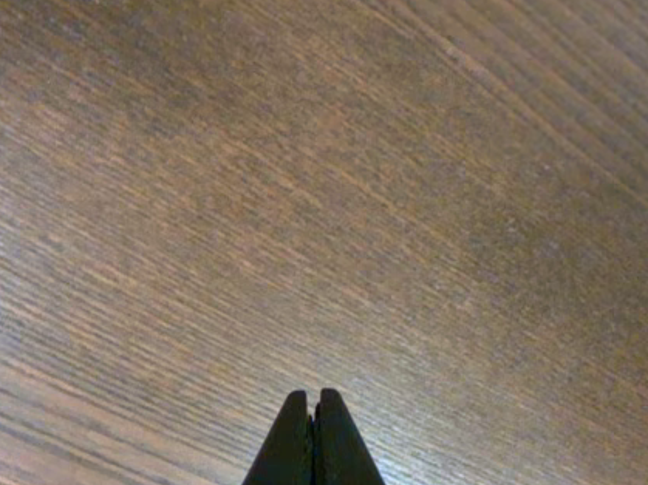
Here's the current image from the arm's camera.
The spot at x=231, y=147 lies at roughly 14.7 cm from the camera.
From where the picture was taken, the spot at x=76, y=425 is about 15.2 cm away.
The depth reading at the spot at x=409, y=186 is 15.6 cm.
